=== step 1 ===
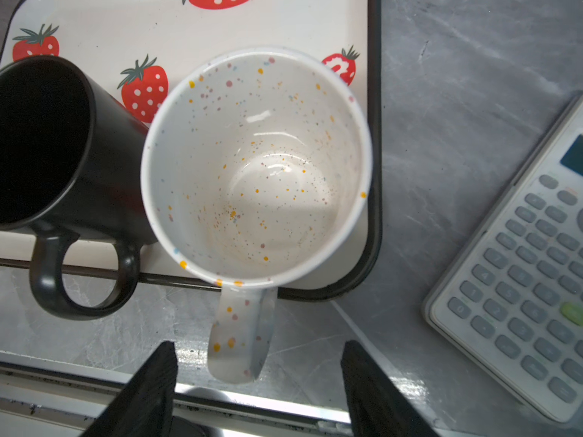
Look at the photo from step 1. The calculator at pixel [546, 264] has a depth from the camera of 5.6 inches.
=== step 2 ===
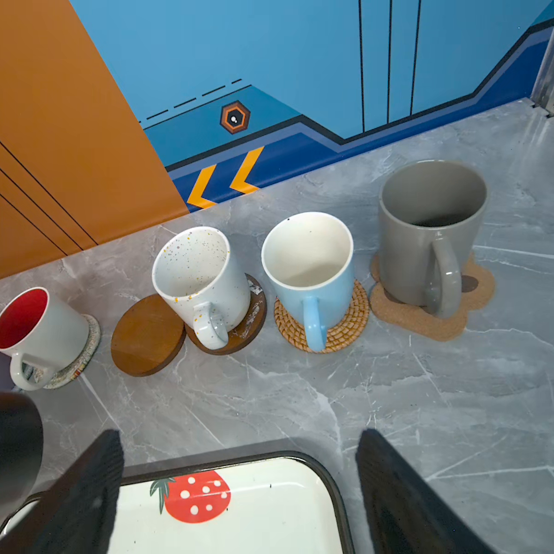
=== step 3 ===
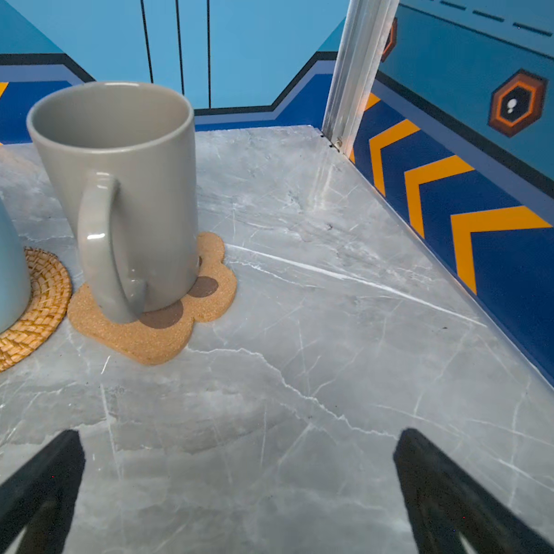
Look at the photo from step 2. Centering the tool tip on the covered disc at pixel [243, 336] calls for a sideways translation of 0.1 inches to the right.
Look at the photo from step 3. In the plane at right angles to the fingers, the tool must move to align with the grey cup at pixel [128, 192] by 2.1 inches to the left and 2.0 inches up.
